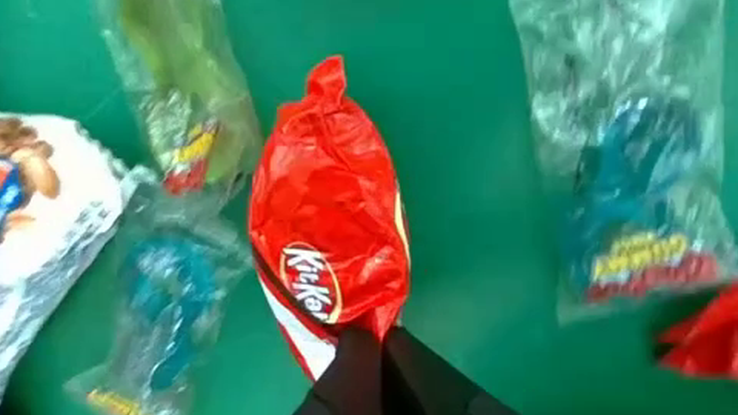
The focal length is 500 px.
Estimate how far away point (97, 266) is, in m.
0.136
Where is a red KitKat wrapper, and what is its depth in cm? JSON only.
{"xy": [329, 245], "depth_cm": 10.2}
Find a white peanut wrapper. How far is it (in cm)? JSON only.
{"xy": [9, 228], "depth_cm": 10.8}
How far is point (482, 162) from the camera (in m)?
0.116
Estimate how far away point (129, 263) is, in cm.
13.1
